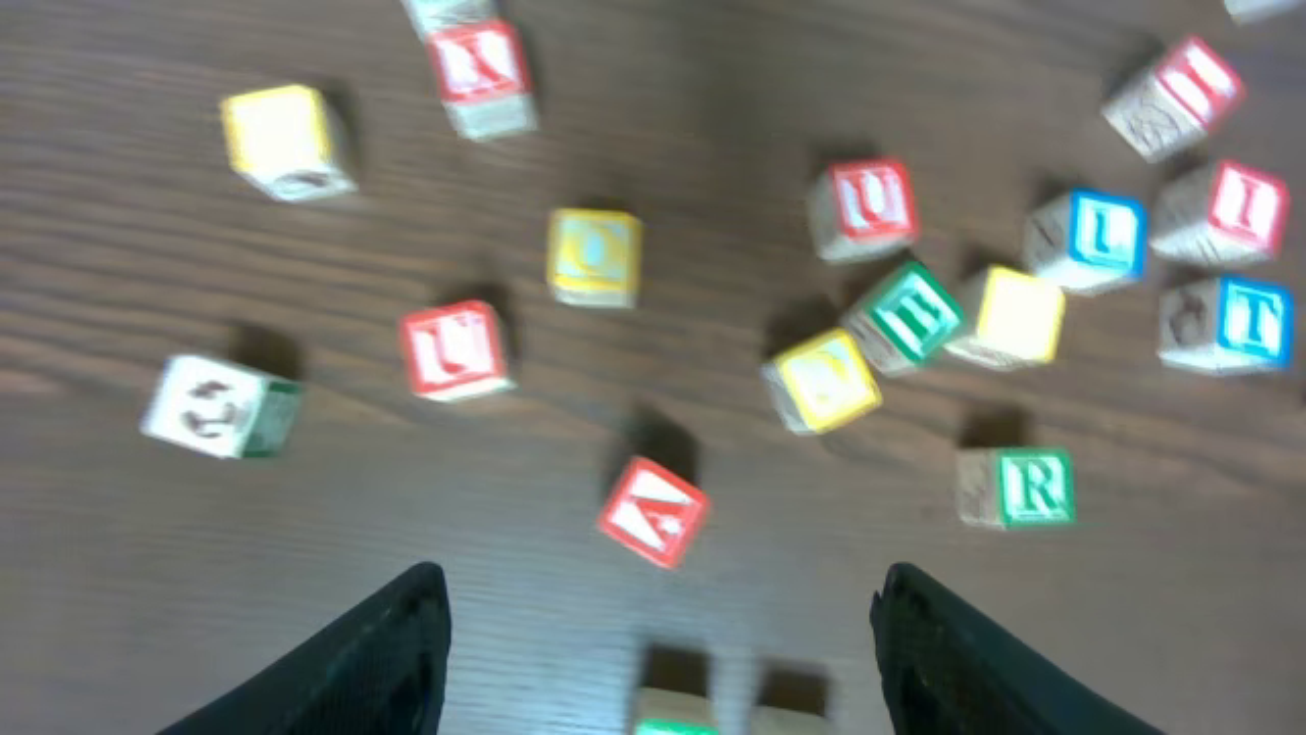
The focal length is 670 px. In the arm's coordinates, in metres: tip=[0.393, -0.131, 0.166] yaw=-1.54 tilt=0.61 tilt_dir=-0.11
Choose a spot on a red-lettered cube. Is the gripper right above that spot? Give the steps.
Red-lettered cube: pixel (451, 335)
Where the gripper would land: (616, 519)
Offset right in the image ~ -0.060 m
Offset up in the image ~ 0.065 m
Image right, in the arm's axes = (cos(yaw), sin(yaw)) = (cos(-1.54), sin(-1.54)) = (0.031, -1.000)
Image up, in the arm's axes = (-sin(yaw), cos(yaw)) = (1.000, 0.031)
Move = offset right * image right + offset up * image up = -0.060 * (0.031, -1.000) + 0.065 * (1.000, 0.031) = (0.063, 0.062) m
New position = tip + move = (0.393, -0.131) + (0.063, 0.062) = (0.456, -0.069) m
Length of the move = sqrt(0.063**2 + 0.062**2) = 0.088 m
Lined up (within 0.02 m)? 0.088 >= 0.02, so no
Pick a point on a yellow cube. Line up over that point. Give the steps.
Yellow cube: pixel (592, 233)
Where the gripper would land: (616, 519)
Offset right in the image ~ -0.011 m
Offset up in the image ~ 0.104 m
Image right, in the arm's axes = (cos(yaw), sin(yaw)) = (cos(-1.54), sin(-1.54)) = (0.031, -1.000)
Image up, in the arm's axes = (-sin(yaw), cos(yaw)) = (1.000, 0.031)
Move = offset right * image right + offset up * image up = -0.011 * (0.031, -1.000) + 0.104 * (1.000, 0.031) = (0.104, 0.014) m
New position = tip + move = (0.393, -0.131) + (0.104, 0.014) = (0.497, -0.117) m
Length of the move = sqrt(0.104**2 + 0.014**2) = 0.105 m
Lined up before moving (within 0.02 m)? 0.105 >= 0.02, so no
